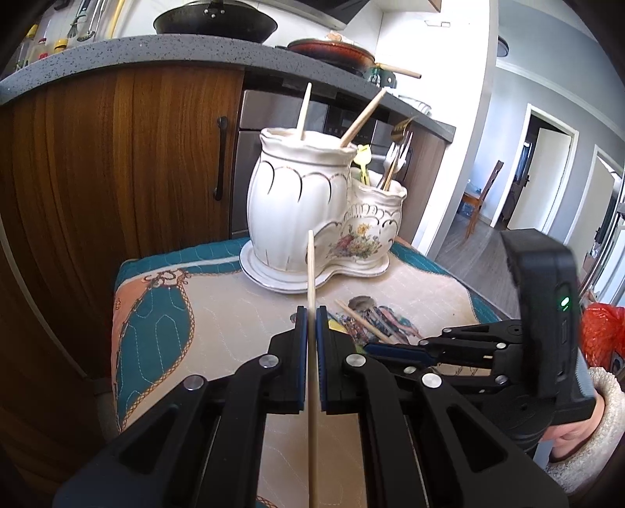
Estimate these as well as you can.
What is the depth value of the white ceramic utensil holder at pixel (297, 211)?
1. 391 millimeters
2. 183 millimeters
2
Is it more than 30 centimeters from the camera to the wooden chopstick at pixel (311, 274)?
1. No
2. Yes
1
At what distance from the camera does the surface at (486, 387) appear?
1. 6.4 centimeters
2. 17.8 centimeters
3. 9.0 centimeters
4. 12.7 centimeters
3
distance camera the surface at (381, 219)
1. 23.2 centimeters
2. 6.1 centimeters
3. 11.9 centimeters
1
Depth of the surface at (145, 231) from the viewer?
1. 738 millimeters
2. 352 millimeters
2
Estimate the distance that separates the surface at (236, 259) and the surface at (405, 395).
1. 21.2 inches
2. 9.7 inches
2
